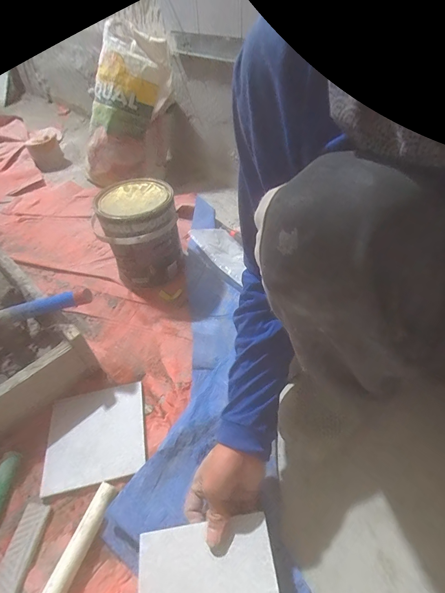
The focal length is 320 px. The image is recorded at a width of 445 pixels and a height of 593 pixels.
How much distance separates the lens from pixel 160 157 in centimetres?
99.0

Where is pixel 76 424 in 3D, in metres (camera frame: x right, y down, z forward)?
(-0.233, 0.204, 0.513)

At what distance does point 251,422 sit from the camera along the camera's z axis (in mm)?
387

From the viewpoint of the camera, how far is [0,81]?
1.225 m

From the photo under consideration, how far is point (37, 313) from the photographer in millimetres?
532

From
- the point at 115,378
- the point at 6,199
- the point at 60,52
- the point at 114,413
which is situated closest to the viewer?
the point at 114,413

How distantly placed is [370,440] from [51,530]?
0.453 m

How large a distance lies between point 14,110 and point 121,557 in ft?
4.694

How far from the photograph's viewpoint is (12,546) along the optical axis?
41.0 cm

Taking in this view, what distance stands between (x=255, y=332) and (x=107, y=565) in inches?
13.47

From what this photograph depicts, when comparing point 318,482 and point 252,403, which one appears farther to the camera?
point 318,482

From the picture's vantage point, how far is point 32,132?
129.5cm

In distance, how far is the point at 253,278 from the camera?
43.1cm

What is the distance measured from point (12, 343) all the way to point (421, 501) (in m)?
0.684

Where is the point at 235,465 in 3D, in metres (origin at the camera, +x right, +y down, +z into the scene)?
(0.015, 0.197, 0.375)

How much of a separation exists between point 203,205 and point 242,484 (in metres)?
0.687

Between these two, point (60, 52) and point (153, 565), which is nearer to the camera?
point (153, 565)

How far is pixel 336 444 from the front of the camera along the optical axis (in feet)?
1.536

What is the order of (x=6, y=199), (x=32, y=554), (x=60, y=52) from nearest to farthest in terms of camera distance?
(x=32, y=554) → (x=6, y=199) → (x=60, y=52)

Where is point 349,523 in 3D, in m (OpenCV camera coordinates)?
(0.165, 0.296, 0.420)

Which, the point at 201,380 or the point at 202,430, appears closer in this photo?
the point at 202,430

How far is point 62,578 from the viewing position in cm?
37.7

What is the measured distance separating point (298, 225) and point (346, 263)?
37 mm
